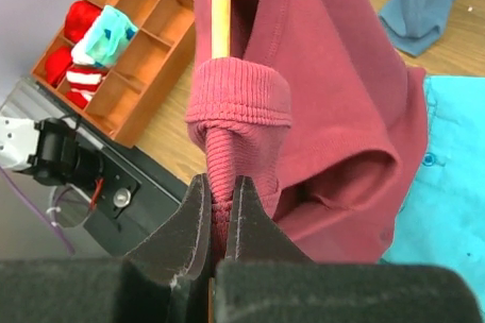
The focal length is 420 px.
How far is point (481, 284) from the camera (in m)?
0.42
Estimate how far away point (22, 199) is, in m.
0.74
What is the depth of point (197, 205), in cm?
11.1
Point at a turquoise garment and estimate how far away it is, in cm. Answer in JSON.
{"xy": [112, 30], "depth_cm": 68.4}
